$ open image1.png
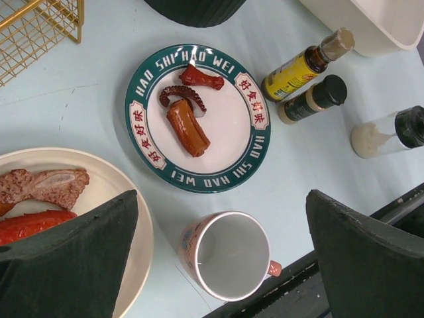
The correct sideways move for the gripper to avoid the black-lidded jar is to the left.
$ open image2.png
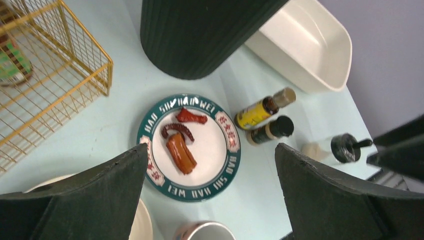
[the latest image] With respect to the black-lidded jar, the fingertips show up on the left side of the frame.
